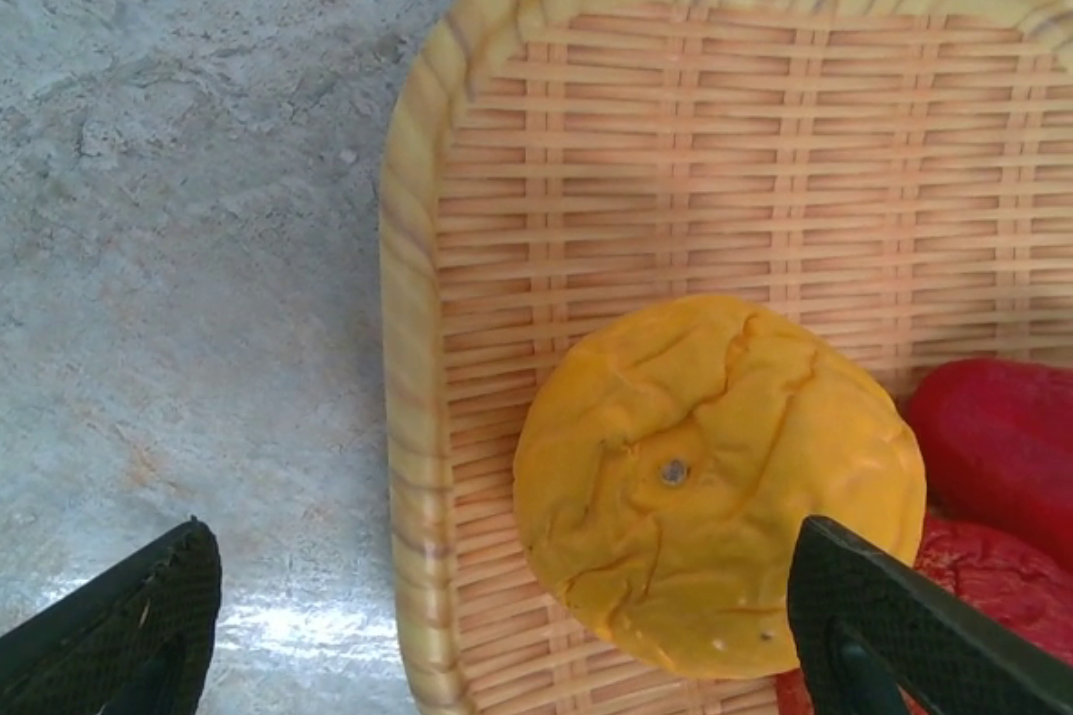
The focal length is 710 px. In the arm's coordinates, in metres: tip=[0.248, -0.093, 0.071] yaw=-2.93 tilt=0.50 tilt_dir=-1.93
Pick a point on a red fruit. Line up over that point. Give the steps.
Red fruit: at (989, 567)
Going straight down, the gripper lands at: (442, 473)
Offset right in the image ≈ 0.108 m
Offset up in the image ≈ -0.023 m
Image right, in the arm's axes = (cos(yaw), sin(yaw)) = (cos(-2.93), sin(-2.93)) = (-0.978, -0.210)
Image up, in the arm's axes = (-sin(yaw), cos(yaw)) = (0.210, -0.978)
Move = offset right · image right + offset up · image up = 0.108 · (-0.978, -0.210) + (-0.023) · (0.210, -0.978) = (-0.110, 0.000) m
Target = tip + move = (0.248, -0.093) + (-0.110, 0.000) = (0.138, -0.093) m
Distance to move = √((-0.110)² + 0.000²) = 0.110 m
Lined up before the move (within 0.02 m)? 0.110 ≥ 0.02, so no
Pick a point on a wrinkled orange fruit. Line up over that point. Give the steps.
Wrinkled orange fruit: at (703, 423)
Going straight down, the gripper lands at: (442, 473)
Offset right in the image ≈ 0.036 m
Offset up in the image ≈ 0.013 m
Image right, in the arm's axes = (cos(yaw), sin(yaw)) = (cos(-2.93), sin(-2.93)) = (-0.978, -0.210)
Image up, in the arm's axes = (-sin(yaw), cos(yaw)) = (0.210, -0.978)
Move = offset right · image right + offset up · image up = 0.036 · (-0.978, -0.210) + 0.013 · (0.210, -0.978) = (-0.032, -0.020) m
Target = tip + move = (0.248, -0.093) + (-0.032, -0.020) = (0.216, -0.113) m
Distance to move = √((-0.032)² + (-0.020)²) = 0.038 m
Lined up before the move (within 0.02 m)? 0.038 ≥ 0.02, so no
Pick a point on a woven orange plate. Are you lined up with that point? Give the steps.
Woven orange plate: at (815, 125)
Going straight down, the gripper lands at: (442, 473)
Offset right in the image ≈ 0.092 m
Offset up in the image ≈ 0.071 m
Image right, in the arm's axes = (cos(yaw), sin(yaw)) = (cos(-2.93), sin(-2.93)) = (-0.978, -0.210)
Image up, in the arm's axes = (-sin(yaw), cos(yaw)) = (0.210, -0.978)
Move = offset right · image right + offset up · image up = 0.092 · (-0.978, -0.210) + 0.071 · (0.210, -0.978) = (-0.075, -0.089) m
Target = tip + move = (0.248, -0.093) + (-0.075, -0.089) = (0.173, -0.182) m
Distance to move = √((-0.075)² + (-0.089)²) = 0.116 m
Lined up (within 0.02 m)? 0.116 ≥ 0.02, so no
